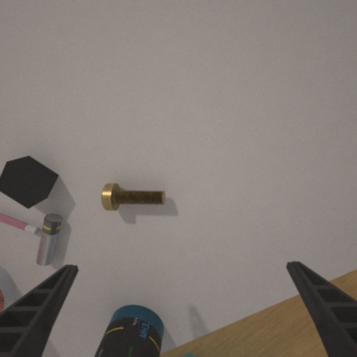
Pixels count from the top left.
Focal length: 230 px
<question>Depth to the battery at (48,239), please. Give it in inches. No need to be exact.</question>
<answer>Roughly 8in</answer>
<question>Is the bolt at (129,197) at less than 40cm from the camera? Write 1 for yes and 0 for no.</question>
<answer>1</answer>
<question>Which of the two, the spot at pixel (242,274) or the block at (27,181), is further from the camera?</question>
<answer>The spot at pixel (242,274)</answer>
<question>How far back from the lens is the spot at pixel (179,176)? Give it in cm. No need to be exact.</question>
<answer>Roughly 19cm</answer>
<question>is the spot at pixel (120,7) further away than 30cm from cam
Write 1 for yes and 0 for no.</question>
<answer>0</answer>
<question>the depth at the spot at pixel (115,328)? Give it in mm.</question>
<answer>Roughly 216mm</answer>
